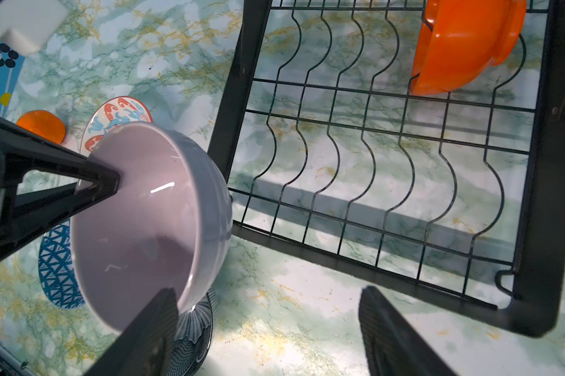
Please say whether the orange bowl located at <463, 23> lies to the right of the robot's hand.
yes

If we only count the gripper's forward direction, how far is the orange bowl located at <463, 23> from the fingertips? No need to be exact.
Roughly 15 centimeters ahead of the tips.

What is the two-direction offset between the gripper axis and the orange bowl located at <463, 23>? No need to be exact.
It's 14 centimeters right and 8 centimeters up.

